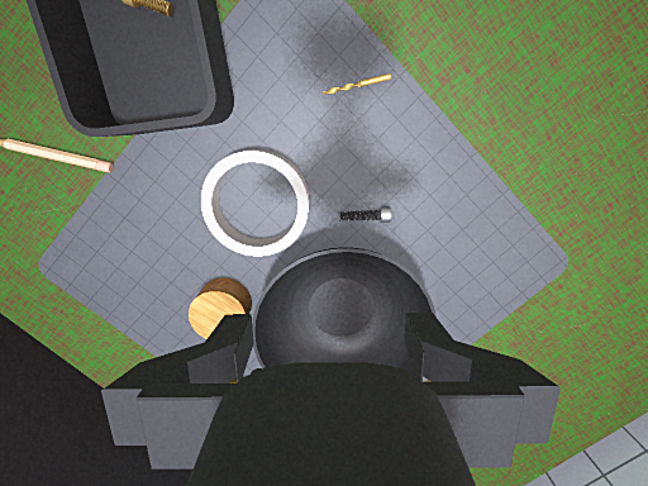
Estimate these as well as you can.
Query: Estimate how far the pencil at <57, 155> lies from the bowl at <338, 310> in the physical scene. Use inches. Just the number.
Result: 11.6
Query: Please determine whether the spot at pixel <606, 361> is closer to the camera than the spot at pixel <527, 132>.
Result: No
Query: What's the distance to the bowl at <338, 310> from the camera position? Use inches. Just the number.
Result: 14.6
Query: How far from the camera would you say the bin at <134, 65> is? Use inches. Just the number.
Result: 11.7
